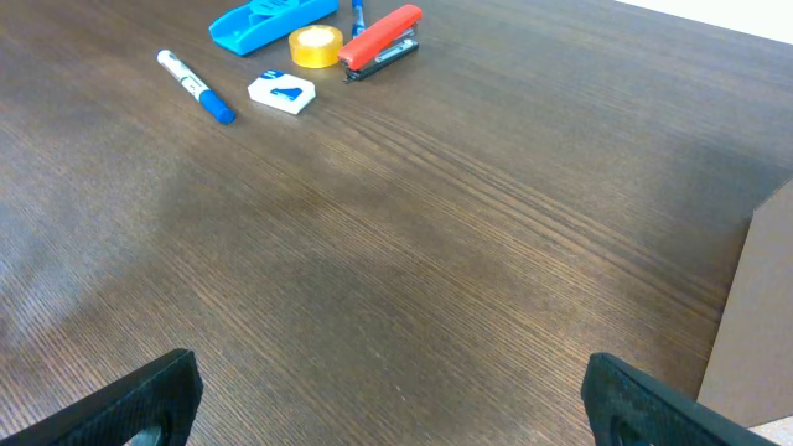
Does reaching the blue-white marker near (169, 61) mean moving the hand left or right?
left

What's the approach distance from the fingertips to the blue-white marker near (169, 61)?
about 342 mm

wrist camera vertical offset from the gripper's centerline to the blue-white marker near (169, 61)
up by 52 mm

